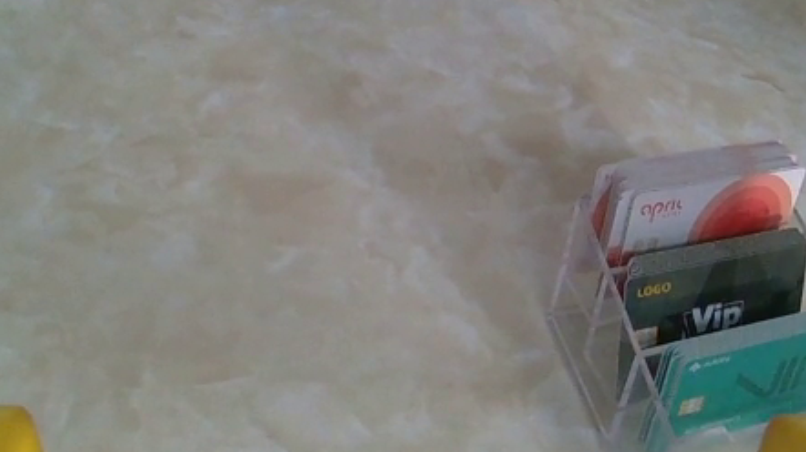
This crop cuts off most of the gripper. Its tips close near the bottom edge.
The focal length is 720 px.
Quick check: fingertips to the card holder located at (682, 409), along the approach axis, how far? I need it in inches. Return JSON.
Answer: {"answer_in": 5.6}
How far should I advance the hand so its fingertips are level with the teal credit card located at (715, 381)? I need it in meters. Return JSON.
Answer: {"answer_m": 0.146}
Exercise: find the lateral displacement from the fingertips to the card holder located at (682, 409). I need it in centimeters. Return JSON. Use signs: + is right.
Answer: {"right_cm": 11.1}
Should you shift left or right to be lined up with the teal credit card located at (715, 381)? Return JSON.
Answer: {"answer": "right"}
